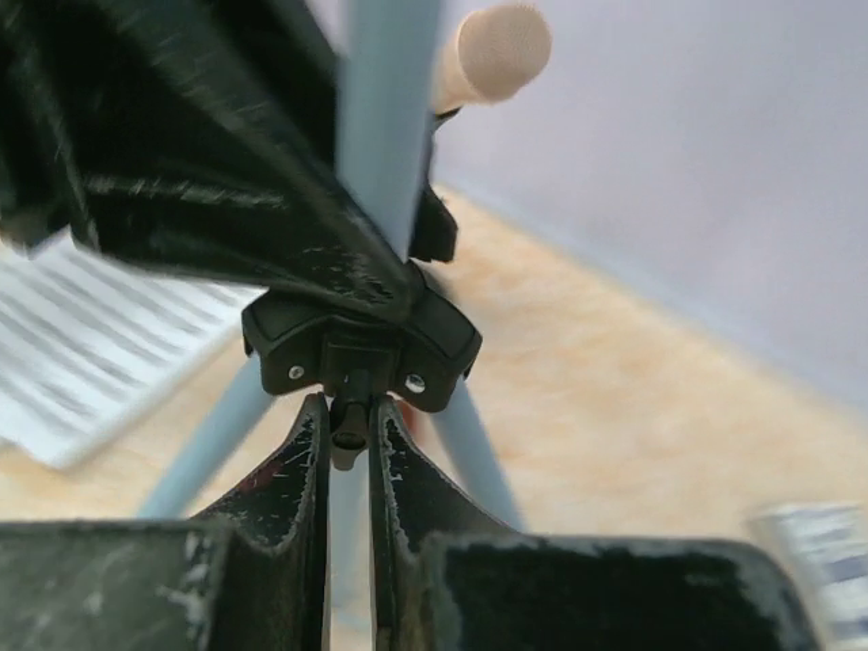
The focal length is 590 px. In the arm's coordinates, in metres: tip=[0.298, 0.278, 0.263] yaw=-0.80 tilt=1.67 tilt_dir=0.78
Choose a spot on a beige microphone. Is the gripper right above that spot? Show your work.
Beige microphone: at (495, 53)
Where the gripper would land: (355, 410)
Offset right in the image ≈ 0.067 m
Offset up in the image ≈ 0.227 m
Image right, in the arm's axes = (cos(yaw), sin(yaw)) = (cos(-0.80), sin(-0.80)) = (0.697, -0.717)
Image up, in the arm's axes = (-sin(yaw), cos(yaw)) = (0.717, 0.697)
Move = offset right * image right + offset up * image up = 0.067 * (0.697, -0.717) + 0.227 * (0.717, 0.697) = (0.209, 0.110) m
Goal = tip + move = (0.298, 0.278) + (0.209, 0.110) = (0.507, 0.388) m
Length of the move = sqrt(0.209^2 + 0.110^2) = 0.236 m
Lined up (within 0.02 m)? 0.236 >= 0.02, so no
